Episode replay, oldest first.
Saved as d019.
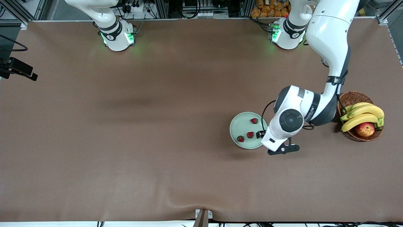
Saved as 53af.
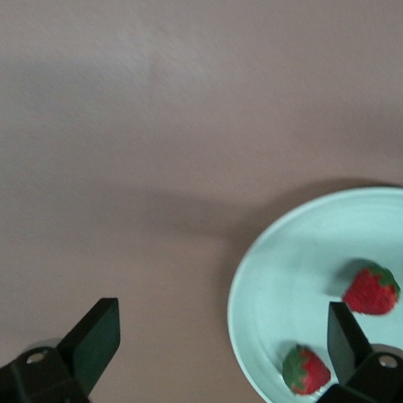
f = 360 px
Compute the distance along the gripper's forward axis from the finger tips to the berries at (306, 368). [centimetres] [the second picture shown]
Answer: 9.0 centimetres.
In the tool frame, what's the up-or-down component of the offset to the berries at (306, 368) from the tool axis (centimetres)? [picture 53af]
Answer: 8.0 centimetres down.
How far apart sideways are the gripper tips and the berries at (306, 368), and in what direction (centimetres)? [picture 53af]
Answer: 5.4 centimetres to the right.
